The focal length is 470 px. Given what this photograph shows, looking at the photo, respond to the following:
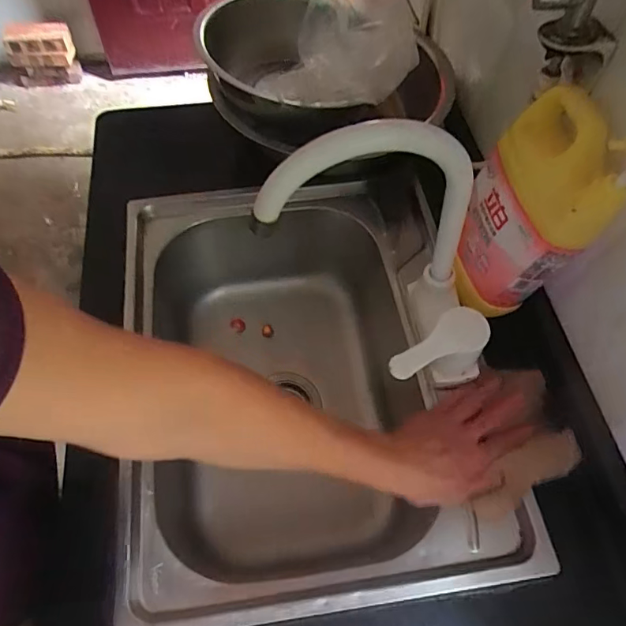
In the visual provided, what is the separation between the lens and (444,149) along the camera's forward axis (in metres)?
0.35

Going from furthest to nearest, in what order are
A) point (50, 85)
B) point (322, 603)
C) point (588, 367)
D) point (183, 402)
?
1. point (50, 85)
2. point (588, 367)
3. point (322, 603)
4. point (183, 402)

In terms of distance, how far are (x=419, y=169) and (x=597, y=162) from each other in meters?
0.27

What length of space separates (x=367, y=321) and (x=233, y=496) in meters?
0.35

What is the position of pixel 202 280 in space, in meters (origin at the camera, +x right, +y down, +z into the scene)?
(-0.178, -0.051, 0.742)

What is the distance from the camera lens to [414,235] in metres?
0.64

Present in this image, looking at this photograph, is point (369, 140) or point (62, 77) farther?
point (62, 77)

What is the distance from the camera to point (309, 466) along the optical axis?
1.283 ft

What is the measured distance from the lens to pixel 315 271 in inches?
29.89

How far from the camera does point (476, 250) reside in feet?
1.71

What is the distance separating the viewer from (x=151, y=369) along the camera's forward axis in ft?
0.94

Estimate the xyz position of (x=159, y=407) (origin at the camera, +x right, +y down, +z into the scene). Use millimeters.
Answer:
(-97, 60, 289)

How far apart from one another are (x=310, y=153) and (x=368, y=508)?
470mm

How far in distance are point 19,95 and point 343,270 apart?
157.1cm

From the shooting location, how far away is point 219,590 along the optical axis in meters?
0.43

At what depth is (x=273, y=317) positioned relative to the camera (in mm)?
782

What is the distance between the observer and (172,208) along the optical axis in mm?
634

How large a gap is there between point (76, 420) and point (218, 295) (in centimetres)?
50.9

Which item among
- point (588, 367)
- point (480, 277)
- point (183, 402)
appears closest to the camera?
point (183, 402)

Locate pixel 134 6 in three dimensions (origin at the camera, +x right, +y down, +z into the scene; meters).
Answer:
(-0.588, -1.005, 1.528)

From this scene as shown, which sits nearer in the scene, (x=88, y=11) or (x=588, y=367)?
(x=588, y=367)

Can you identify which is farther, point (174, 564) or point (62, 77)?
point (62, 77)

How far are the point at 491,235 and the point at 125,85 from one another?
68.79 inches
